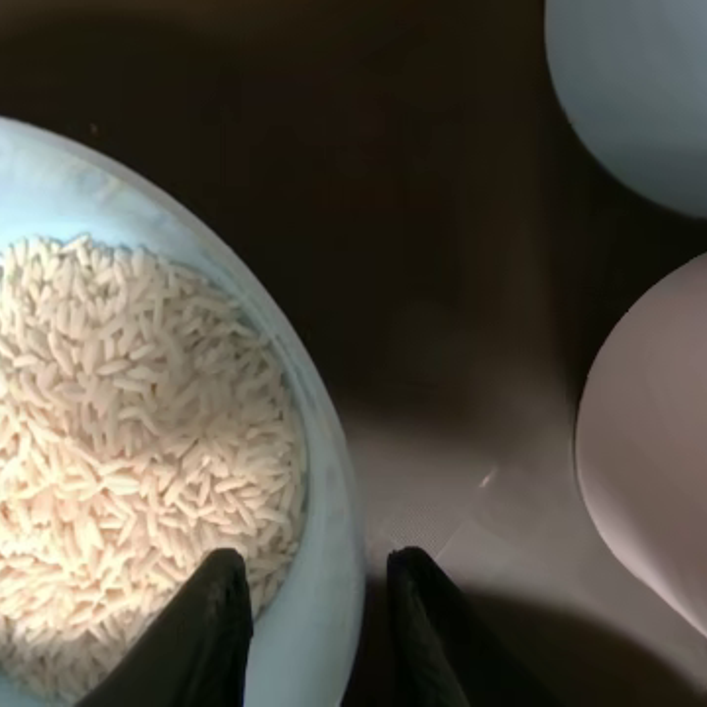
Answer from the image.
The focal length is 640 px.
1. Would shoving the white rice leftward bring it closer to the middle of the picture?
no
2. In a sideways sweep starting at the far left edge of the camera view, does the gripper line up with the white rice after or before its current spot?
before
